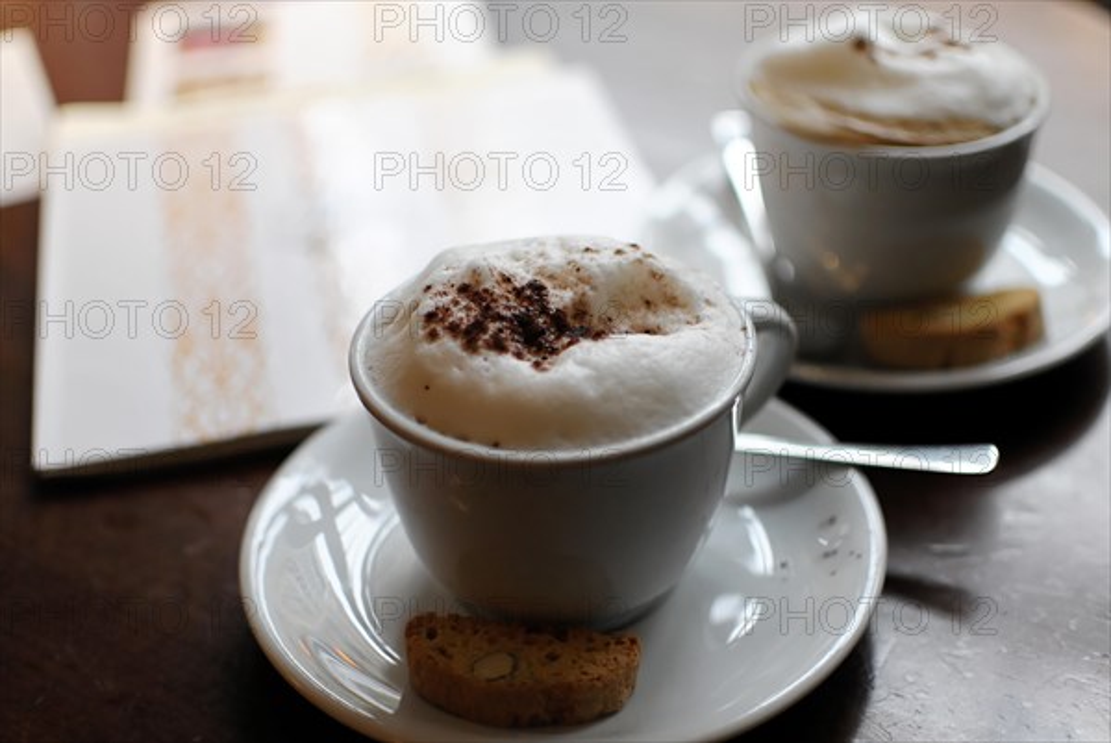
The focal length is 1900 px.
A straight line from the metal spoon at 878,454 to the point at 1041,434 would be 7 cm long.
The image puts the metal spoon at 878,454 at a depth of 51 cm.
The distance from the camera to the white coffee cup at 569,497 is 44 cm.
The range from the camera to the open menu booklet at 282,243 is 69 cm.
Taking the biscotti cookie at 519,669 as the reference, the point at 537,100 is farther away by 33 cm.
Of the cappuccino cup at 561,421 and the point at 1041,434, the lower depth value goes to the cappuccino cup at 561,421.
The direct distance between the white coffee cup at 569,497 and the biscotti cookie at 519,669 works out to 4 cm.
